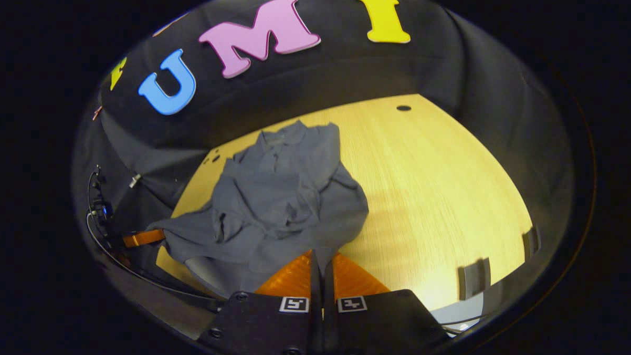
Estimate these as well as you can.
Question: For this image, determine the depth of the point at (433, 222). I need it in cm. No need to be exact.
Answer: 21 cm

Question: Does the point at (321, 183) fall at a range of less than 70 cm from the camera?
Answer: Yes

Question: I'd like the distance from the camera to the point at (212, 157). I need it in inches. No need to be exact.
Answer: 29 in

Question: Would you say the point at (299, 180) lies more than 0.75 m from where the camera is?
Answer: No

